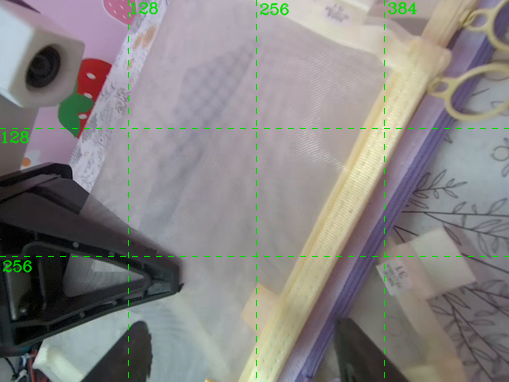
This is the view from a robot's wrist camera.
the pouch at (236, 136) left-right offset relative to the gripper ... left by 0.3 cm
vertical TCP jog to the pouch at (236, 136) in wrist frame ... up by 5.1 cm
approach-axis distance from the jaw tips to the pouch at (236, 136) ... 5.8 cm
